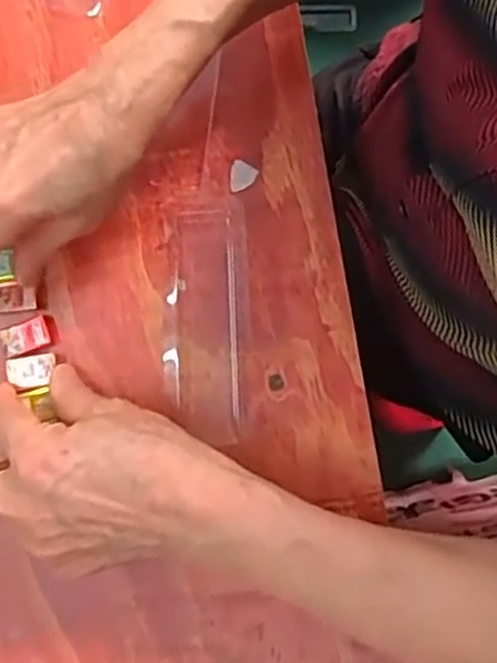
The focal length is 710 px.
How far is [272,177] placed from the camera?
0.398 meters

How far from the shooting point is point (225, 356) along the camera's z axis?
392mm

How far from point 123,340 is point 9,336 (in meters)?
0.059

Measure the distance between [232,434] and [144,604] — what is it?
0.092 metres

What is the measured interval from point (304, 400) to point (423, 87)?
0.188 metres

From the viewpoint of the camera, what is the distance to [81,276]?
404mm

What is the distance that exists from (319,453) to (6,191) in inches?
8.04

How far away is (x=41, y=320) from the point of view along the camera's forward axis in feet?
1.307

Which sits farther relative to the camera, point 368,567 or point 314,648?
point 314,648

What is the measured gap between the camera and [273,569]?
1.032 ft

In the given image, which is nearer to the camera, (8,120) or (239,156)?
(8,120)

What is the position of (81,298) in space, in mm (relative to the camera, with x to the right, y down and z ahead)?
(-91, -21, 403)

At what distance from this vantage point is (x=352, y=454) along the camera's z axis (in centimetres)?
38.7

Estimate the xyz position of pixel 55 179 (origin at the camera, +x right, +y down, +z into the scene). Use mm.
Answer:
(-86, -69, 318)

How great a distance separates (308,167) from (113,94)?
13.1cm

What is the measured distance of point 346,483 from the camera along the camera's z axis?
0.384 metres

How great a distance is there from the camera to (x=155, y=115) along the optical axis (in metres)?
0.322

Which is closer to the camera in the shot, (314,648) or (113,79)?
(113,79)

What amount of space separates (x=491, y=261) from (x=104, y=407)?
196 millimetres

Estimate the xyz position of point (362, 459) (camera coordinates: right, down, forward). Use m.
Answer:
(0.061, 0.064, 0.386)

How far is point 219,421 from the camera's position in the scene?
15.27 inches
